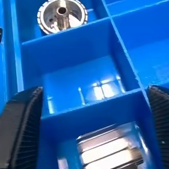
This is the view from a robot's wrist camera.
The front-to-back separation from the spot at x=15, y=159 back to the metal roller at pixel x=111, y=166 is 0.048 m.
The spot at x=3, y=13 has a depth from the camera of 0.134 m.
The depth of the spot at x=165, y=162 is 0.091 m.
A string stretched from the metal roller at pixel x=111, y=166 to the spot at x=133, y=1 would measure 0.127 m.
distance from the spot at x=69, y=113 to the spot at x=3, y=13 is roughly 0.069 m
